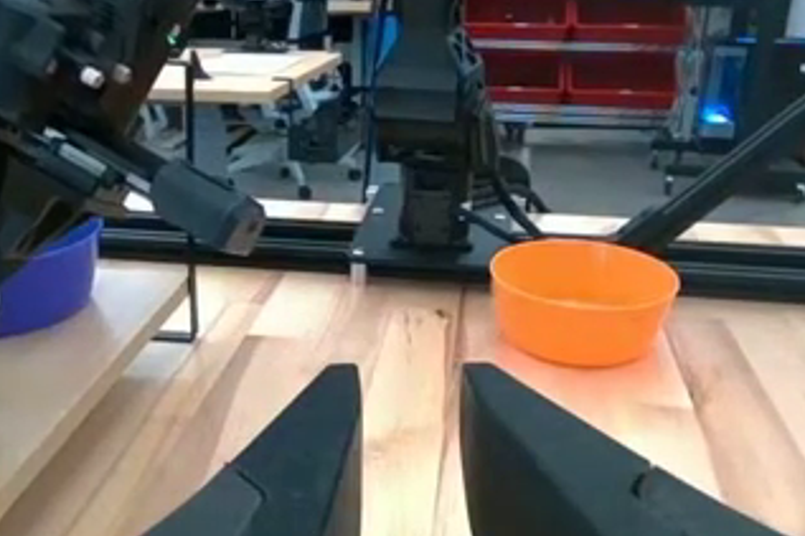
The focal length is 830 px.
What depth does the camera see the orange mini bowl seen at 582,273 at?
It's about 0.583 meters away.
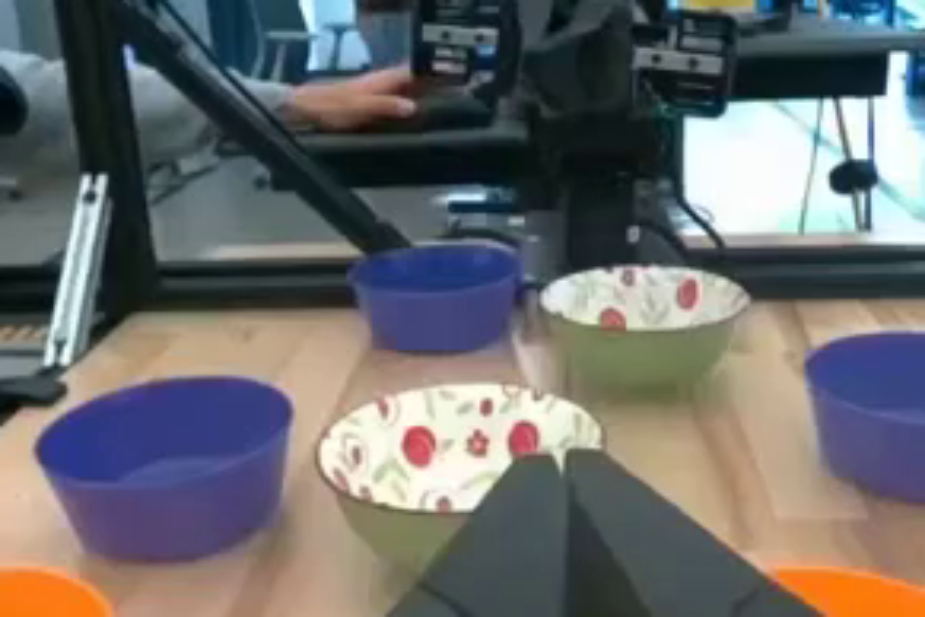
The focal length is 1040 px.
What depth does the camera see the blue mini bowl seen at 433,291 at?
It's about 0.733 meters away.
